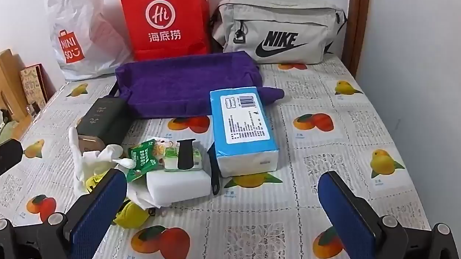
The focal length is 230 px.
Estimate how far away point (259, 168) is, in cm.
33.4
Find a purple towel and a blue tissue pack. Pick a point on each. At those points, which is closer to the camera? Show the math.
Purple towel: pixel (172, 86), depth ≈ 55.1 cm
Blue tissue pack: pixel (245, 144), depth ≈ 31.8 cm
Depths: 31.8 < 55.1
Answer: blue tissue pack
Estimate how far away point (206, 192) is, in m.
0.30
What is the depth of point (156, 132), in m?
0.43
